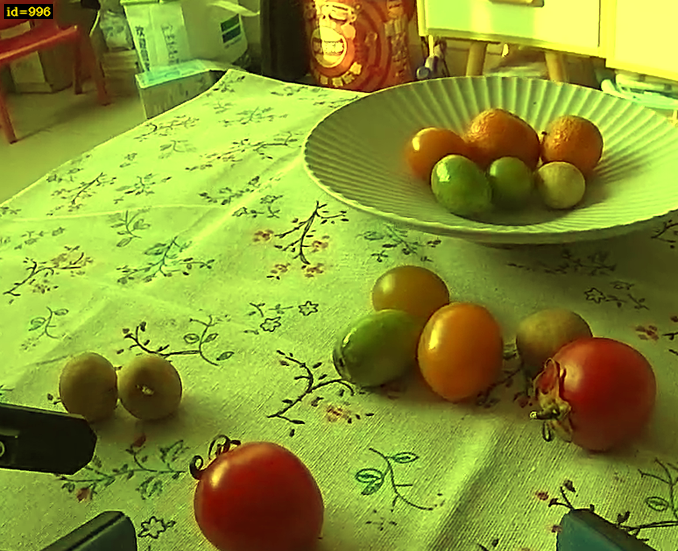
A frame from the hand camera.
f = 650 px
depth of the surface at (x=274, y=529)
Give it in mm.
169

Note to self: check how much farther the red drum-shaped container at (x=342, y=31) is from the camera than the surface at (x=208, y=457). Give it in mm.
1188

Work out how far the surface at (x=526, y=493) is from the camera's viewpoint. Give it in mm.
190

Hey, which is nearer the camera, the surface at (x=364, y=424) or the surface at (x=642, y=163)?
surface at (x=364, y=424)

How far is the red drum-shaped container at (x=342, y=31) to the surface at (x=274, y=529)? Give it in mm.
1388

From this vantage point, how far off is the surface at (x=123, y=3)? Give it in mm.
1586

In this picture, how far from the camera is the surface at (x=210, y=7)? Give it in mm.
1579

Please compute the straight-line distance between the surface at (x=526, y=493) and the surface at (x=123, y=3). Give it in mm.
1733

